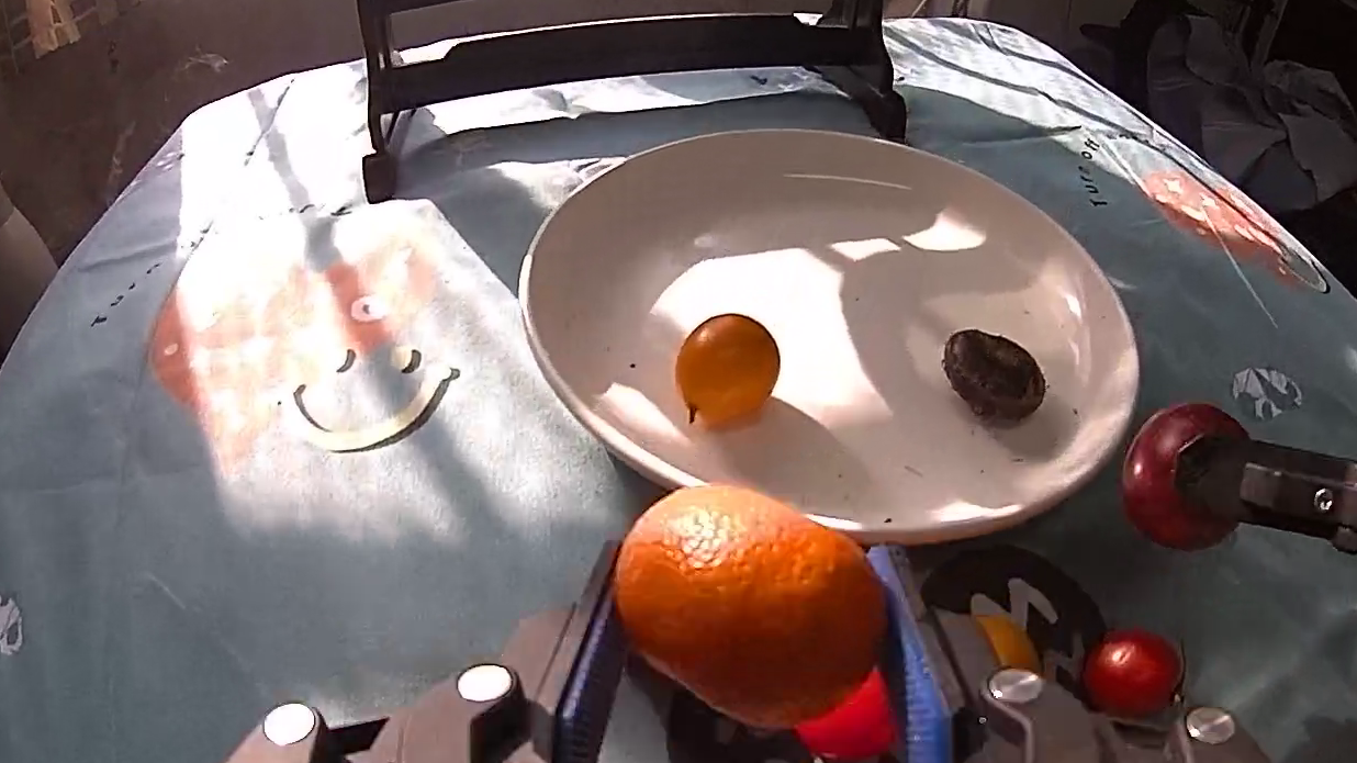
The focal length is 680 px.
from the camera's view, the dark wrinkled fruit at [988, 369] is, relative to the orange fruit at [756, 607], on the right.
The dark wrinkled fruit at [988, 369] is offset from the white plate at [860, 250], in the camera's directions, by 3.4 centimetres to the right, 6.1 centimetres down and 8.6 centimetres back.
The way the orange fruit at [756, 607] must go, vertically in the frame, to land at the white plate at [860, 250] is up.
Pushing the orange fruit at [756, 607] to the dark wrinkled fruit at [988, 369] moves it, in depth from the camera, farther
